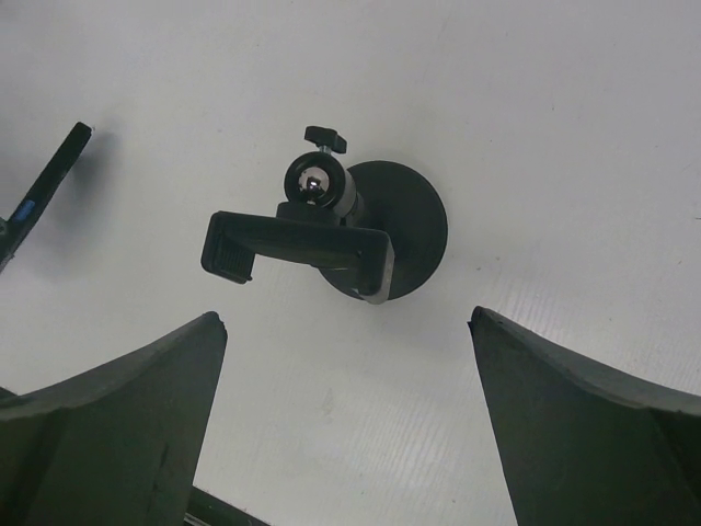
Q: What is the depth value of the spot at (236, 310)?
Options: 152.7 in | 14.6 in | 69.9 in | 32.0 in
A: 14.6 in
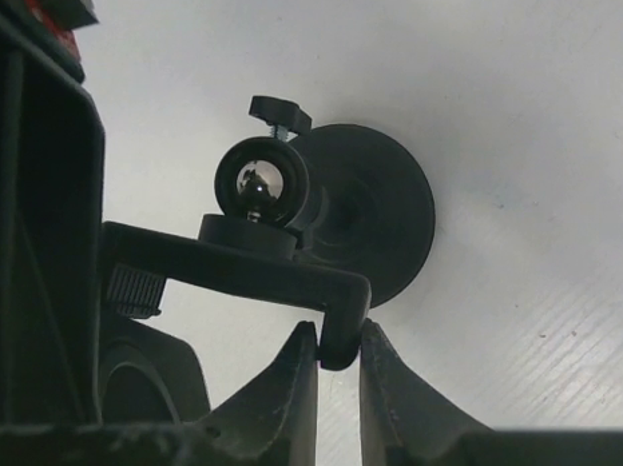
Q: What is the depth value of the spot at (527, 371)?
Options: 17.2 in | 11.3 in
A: 11.3 in
